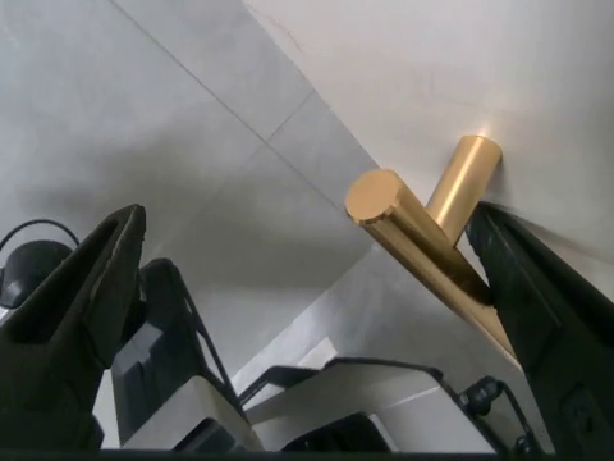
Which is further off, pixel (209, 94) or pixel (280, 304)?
pixel (280, 304)
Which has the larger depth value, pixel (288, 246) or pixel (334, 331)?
pixel (334, 331)
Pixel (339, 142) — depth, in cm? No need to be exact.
67 centimetres
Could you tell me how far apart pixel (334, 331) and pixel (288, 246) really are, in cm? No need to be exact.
25 centimetres
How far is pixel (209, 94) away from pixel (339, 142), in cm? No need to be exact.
22 centimetres
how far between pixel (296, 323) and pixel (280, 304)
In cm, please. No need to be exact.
11 centimetres
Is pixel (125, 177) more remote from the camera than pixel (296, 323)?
no
